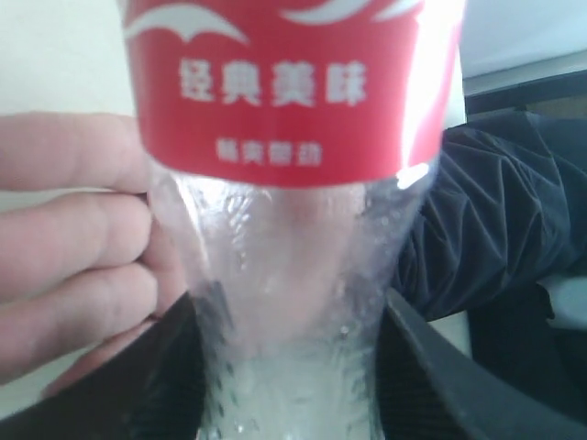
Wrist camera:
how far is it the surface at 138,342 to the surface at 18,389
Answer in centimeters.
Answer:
Roughly 11.5 centimeters in a straight line.
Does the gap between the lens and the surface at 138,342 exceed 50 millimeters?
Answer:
yes
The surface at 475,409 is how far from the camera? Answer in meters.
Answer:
Depth: 0.067 meters.
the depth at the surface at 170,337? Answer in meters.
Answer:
Approximately 0.088 meters.
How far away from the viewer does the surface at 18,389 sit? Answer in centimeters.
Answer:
The surface at 18,389 sits about 16.7 centimeters away.
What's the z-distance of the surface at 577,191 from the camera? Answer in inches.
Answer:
16.2 inches from the camera.
